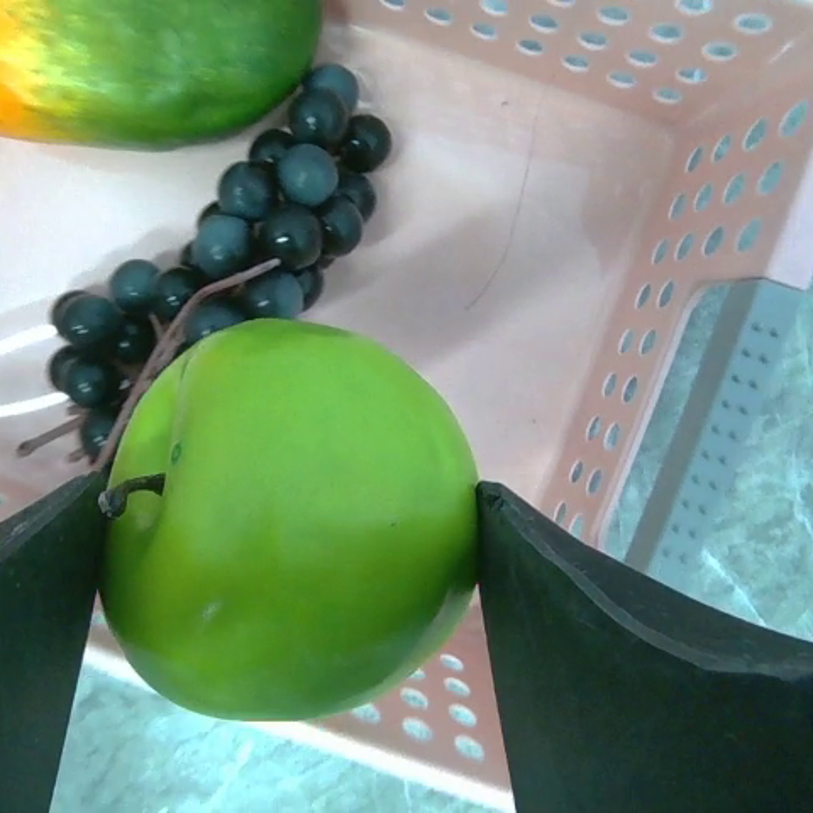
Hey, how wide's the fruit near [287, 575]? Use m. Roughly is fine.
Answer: 0.06 m.
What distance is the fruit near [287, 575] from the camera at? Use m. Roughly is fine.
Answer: 0.12 m.
